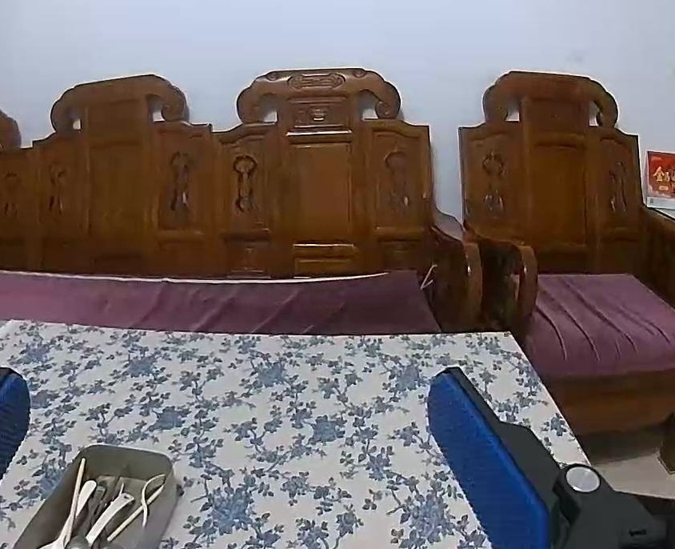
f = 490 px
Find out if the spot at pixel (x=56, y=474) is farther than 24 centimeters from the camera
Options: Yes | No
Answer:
Yes
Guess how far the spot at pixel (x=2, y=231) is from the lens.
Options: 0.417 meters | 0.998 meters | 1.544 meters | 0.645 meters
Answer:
1.544 meters
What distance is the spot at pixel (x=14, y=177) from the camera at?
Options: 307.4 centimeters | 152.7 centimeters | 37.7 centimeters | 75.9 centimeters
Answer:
152.7 centimeters
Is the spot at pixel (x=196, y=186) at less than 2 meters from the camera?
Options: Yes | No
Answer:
Yes
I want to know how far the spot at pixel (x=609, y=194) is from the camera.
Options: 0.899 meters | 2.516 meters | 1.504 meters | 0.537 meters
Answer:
1.504 meters
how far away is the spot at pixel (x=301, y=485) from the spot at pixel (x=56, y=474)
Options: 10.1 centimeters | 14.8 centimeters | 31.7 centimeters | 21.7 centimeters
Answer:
31.7 centimeters
